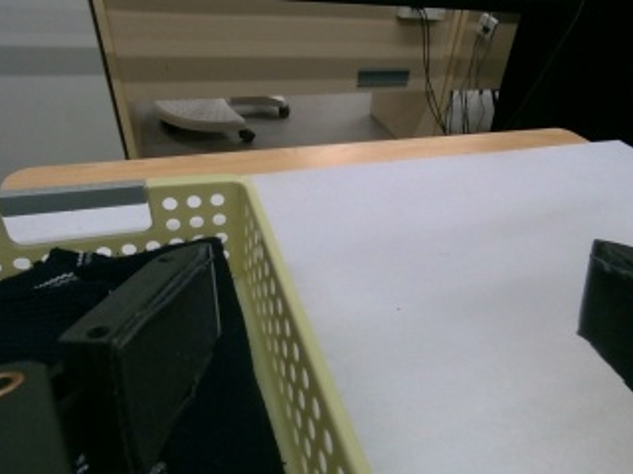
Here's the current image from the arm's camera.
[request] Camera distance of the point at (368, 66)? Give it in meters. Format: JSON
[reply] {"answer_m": 1.51}
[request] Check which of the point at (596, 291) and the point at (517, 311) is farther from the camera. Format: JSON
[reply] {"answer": "point at (517, 311)"}
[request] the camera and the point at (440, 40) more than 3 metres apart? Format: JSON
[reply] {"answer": false}
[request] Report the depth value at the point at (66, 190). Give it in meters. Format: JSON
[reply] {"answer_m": 0.27}
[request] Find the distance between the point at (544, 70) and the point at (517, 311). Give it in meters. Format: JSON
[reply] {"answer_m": 1.32}
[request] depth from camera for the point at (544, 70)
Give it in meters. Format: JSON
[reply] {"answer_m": 1.33}
